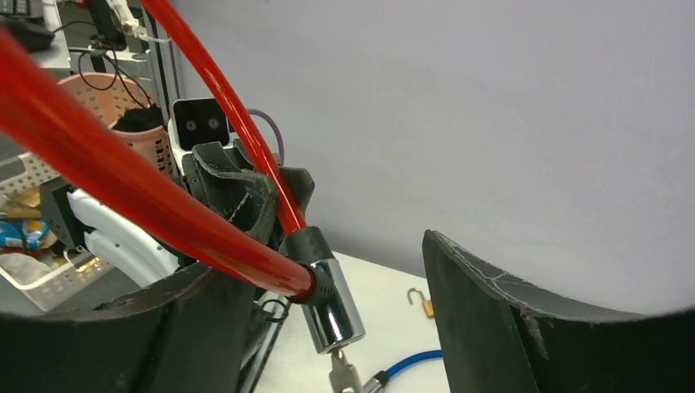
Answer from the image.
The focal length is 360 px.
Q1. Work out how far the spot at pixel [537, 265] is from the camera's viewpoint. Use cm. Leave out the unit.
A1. 67.4

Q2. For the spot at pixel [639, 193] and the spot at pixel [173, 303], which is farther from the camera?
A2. spot at pixel [639, 193]

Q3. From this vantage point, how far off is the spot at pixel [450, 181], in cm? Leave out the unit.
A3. 60.8

